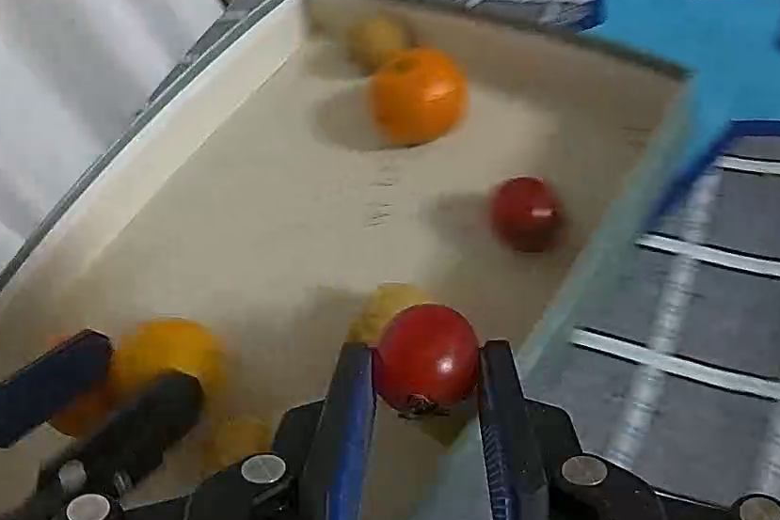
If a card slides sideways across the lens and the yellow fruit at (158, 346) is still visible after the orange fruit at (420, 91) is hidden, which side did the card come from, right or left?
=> right
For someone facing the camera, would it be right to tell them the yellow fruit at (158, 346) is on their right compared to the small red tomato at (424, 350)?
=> yes
